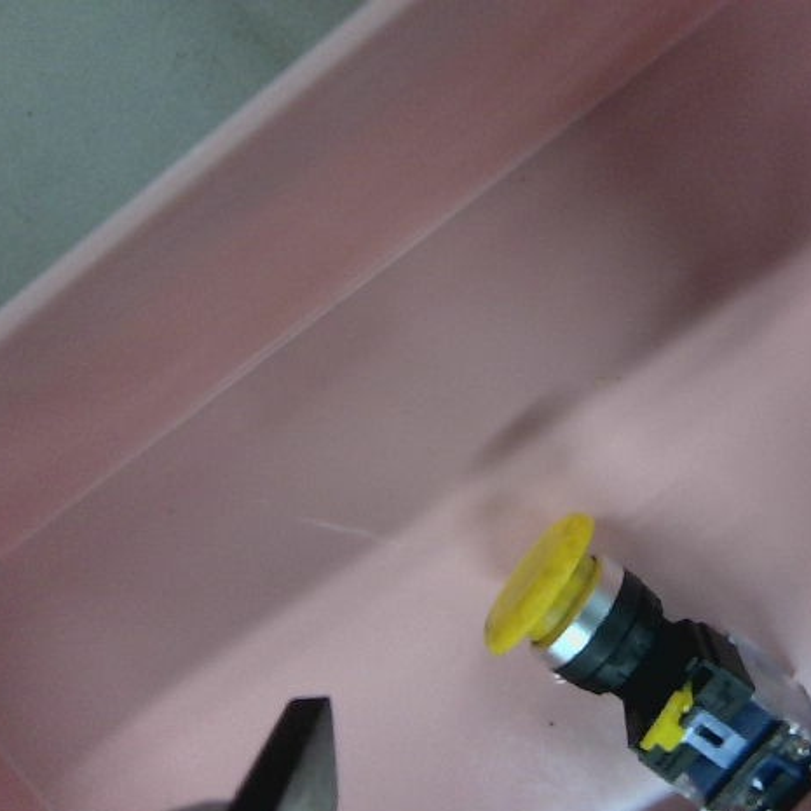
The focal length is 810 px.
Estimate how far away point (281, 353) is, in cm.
20.9
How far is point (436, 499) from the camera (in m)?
0.212
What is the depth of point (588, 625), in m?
0.179
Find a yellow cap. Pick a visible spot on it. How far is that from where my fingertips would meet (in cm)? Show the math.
Where the fingertips would meet: at (574, 712), depth ≈ 16.0 cm
Yellow cap: at (555, 576), depth ≈ 17.6 cm
Forward = object depth − fingertip depth = 17.6 − 16.0 = 1.6 cm
Right of the fingertips ≈ -0.3 cm
Down from the fingertips ≈ -2.4 cm
Total distance = √(forward² + right² + down²) = √(1.6² + (-0.3)² + (-2.4)²) = 2.9 cm
